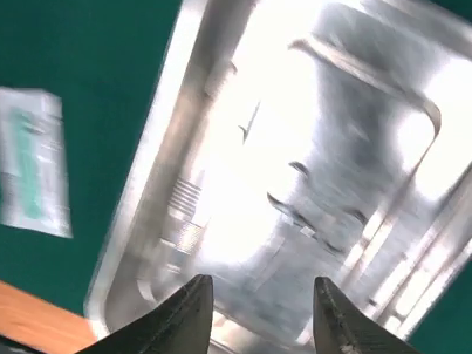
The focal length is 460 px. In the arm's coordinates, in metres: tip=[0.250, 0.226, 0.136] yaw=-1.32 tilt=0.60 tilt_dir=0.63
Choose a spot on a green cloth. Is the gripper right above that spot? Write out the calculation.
Green cloth: pixel (75, 25)
Where the gripper would land: (320, 203)
Gap right in the image: about -0.142 m
Gap up in the image: about 0.095 m
Image right, in the arm's axes = (cos(yaw), sin(yaw)) = (cos(-1.32), sin(-1.32)) = (0.248, -0.969)
Image up, in the arm's axes = (-sin(yaw), cos(yaw)) = (0.969, 0.248)
Move = gap right * image right + gap up * image up = -0.142 * (0.248, -0.969) + 0.095 * (0.969, 0.248) = (0.057, 0.161) m
Goal = tip + move = (0.250, 0.226) + (0.057, 0.161) = (0.307, 0.387) m
Length of the move = sqrt(0.057^2 + 0.161^2) = 0.171 m
Lined up (within 0.02 m)? 0.171 >= 0.02, so no
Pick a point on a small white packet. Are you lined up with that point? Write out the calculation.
Small white packet: pixel (22, 116)
Where the gripper would land: (320, 203)
Gap right in the image: about -0.188 m
Gap up in the image: about 0.043 m
Image right, in the arm's axes = (cos(yaw), sin(yaw)) = (cos(-1.32), sin(-1.32)) = (0.248, -0.969)
Image up, in the arm's axes = (-sin(yaw), cos(yaw)) = (0.969, 0.248)
Move = gap right * image right + gap up * image up = -0.188 * (0.248, -0.969) + 0.043 * (0.969, 0.248) = (-0.005, 0.193) m
Goal = tip + move = (0.250, 0.226) + (-0.005, 0.193) = (0.245, 0.419) m
Length of the move = sqrt((-0.005)^2 + 0.193^2) = 0.193 m
Lined up (within 0.02 m)? 0.193 >= 0.02, so no
